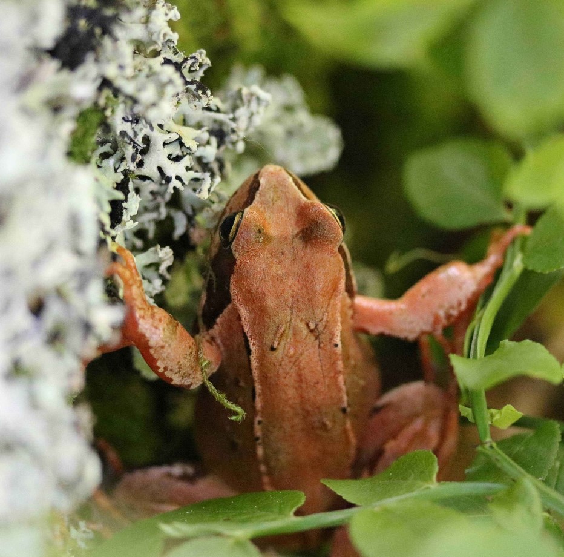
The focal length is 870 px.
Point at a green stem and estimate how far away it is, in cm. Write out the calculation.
Position in the image: (337, 516)
Edge pixels: (165, 533), (504, 487)
Apparent size = sqrt((504 - 165)**2 + (533 - 487)**2) = 342 px
Actual size ~ 4.1 cm
Depth = focal length * actual size / apparent size = 870 * 4.1 / 342 = 10.4 cm
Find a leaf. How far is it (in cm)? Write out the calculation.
Position in the image: (201, 522)
Edge pixels: (92, 553), (304, 496)
Apparent size = sqrt((304 - 92)**2 + (553 - 496)**2) = 220 px
Actual size ~ 2.8 cm
Depth = focal length * actual size / apparent size = 870 * 2.8 / 220 = 11.1 cm
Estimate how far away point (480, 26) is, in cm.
14.6
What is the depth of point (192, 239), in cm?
14.1
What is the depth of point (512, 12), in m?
0.146
